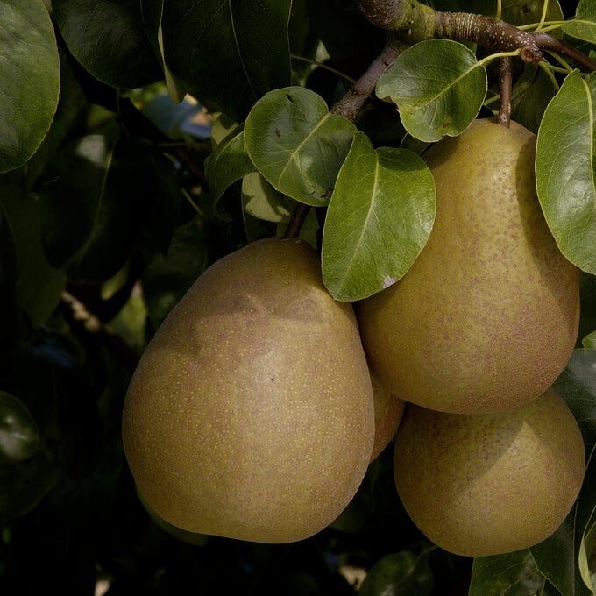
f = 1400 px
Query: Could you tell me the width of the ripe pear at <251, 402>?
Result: 2.9 inches
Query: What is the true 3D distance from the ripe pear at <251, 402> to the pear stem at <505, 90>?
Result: 5.0 inches
